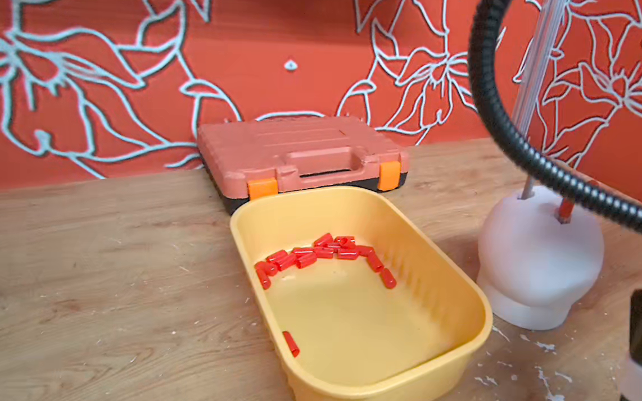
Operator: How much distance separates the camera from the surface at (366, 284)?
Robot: I'd say 39.0cm.
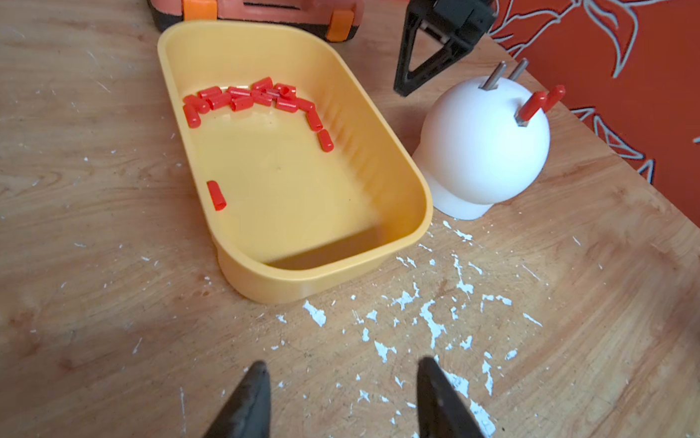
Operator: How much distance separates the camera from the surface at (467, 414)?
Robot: I'd say 7.8cm.
